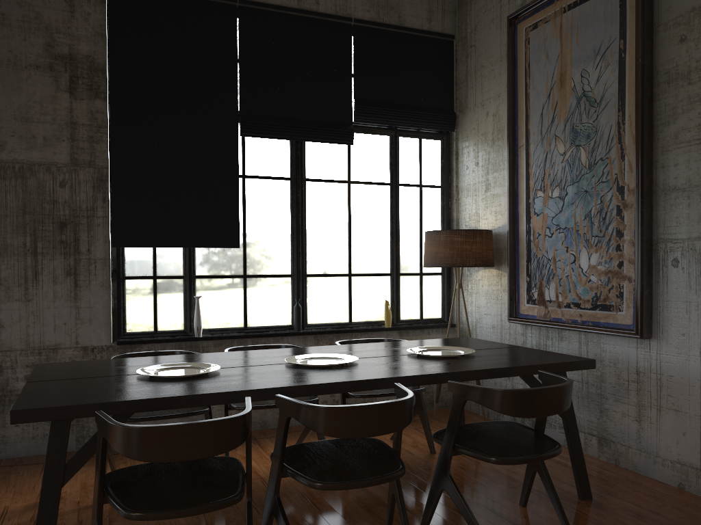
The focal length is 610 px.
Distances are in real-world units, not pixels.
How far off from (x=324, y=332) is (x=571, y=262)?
2594 millimetres

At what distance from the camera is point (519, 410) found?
11.1 feet

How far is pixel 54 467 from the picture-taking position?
306 centimetres

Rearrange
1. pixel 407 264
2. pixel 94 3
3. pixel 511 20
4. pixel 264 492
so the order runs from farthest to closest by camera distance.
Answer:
1. pixel 407 264
2. pixel 511 20
3. pixel 94 3
4. pixel 264 492

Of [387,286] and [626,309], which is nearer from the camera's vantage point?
[626,309]

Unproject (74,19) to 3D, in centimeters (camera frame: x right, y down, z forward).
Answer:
(-252, -240, 554)

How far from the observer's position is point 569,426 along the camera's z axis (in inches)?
171

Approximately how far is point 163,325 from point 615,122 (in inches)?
177

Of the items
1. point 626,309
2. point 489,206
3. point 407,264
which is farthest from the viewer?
point 407,264

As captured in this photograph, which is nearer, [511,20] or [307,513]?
[307,513]

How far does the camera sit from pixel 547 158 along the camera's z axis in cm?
571

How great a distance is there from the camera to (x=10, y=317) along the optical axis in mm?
5381

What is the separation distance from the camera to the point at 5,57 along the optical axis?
5329mm

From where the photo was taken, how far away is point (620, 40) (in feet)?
16.1

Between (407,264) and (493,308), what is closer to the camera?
(493,308)

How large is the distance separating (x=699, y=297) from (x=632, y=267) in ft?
1.90

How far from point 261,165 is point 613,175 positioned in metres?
3.40

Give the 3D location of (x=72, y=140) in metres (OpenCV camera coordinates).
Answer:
(-2.54, -1.30, 5.56)

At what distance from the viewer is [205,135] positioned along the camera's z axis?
6043 mm

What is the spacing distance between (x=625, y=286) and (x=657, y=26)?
2.02 meters

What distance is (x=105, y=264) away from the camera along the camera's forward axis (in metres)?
5.68

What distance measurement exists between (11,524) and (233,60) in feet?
14.8

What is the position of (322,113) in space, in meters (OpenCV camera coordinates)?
(-0.30, -1.81, 6.53)
